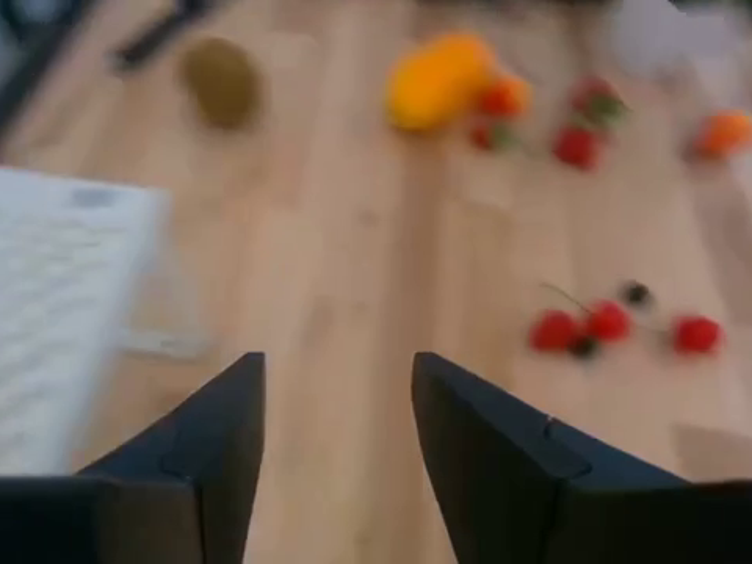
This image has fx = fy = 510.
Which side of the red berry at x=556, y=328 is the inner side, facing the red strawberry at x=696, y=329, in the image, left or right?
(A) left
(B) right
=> (B)
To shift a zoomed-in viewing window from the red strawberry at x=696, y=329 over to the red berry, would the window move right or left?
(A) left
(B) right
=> (A)
